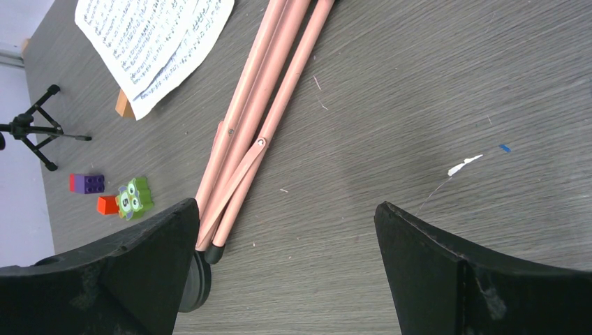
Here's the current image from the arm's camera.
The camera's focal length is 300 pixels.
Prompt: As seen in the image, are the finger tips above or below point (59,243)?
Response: Above.

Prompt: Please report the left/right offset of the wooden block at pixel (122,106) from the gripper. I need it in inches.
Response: Left 9.8 inches.

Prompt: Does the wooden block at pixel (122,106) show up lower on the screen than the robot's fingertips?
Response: No.

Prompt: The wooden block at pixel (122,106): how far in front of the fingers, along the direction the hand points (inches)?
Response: 11.0 inches.

